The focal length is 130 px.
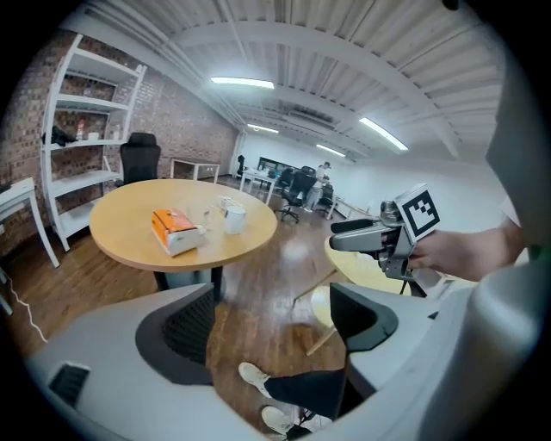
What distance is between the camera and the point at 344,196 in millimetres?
5357

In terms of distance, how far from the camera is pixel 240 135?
17.239ft

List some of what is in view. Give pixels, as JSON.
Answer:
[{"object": "shoe", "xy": [253, 375]}]

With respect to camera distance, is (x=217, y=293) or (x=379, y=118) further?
(x=379, y=118)

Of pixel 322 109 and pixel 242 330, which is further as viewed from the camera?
pixel 322 109

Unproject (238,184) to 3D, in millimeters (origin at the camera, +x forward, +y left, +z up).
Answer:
(4865, 1484, 1256)

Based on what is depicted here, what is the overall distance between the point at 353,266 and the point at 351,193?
17.225ft

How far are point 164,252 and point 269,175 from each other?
10.030 feet

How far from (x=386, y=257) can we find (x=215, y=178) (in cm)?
420.0

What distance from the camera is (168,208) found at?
50.5cm

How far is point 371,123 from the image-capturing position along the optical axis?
167.3 centimetres

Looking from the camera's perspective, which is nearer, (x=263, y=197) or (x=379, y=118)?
(x=379, y=118)

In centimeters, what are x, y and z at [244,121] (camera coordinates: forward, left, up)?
(478.5, 135.0, 414.2)

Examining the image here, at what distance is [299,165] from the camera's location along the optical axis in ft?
17.970

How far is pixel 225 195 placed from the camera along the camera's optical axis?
911 mm

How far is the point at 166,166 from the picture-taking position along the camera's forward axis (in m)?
2.370

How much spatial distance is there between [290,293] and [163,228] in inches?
47.40

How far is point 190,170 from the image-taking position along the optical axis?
10.972 ft
